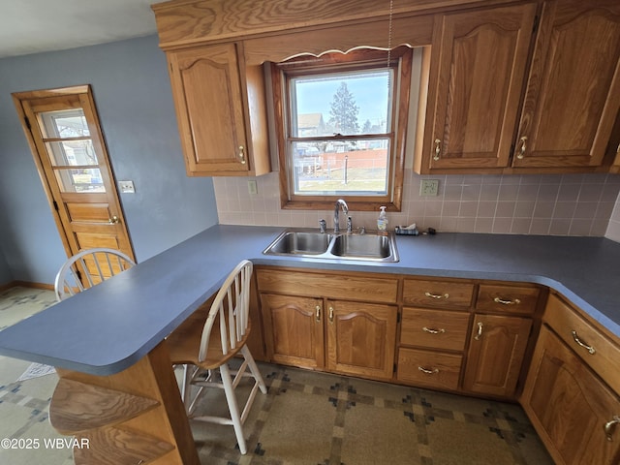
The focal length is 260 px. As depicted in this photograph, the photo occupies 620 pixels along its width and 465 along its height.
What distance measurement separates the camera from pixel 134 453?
1063mm

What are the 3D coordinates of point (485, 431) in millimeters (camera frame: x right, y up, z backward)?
(932, -1055, -1357)

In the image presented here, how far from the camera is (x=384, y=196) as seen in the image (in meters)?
1.86

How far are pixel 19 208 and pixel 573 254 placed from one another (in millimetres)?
4640

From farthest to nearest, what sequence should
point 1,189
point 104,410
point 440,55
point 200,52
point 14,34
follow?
1. point 1,189
2. point 14,34
3. point 200,52
4. point 440,55
5. point 104,410

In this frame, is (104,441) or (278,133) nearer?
(104,441)

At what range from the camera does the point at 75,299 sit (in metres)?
1.12

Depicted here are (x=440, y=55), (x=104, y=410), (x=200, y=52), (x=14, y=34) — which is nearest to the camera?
(x=104, y=410)

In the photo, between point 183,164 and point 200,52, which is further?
point 183,164

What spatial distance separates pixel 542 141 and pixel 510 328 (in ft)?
3.09

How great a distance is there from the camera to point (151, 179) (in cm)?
226

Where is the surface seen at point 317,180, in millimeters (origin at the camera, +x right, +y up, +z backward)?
(56, 400, -1975)

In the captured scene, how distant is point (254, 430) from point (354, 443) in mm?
540

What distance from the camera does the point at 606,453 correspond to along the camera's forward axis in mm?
899

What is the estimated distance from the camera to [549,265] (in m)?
1.24

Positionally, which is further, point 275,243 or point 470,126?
point 275,243

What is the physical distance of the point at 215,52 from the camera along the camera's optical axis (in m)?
1.44

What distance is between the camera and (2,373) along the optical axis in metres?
1.91

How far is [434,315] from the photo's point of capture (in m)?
1.37

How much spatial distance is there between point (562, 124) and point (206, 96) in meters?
1.87

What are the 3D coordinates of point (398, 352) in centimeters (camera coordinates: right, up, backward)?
(52, -70, -150)

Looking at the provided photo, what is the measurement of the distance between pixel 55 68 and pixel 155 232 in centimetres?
154

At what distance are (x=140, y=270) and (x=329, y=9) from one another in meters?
1.64
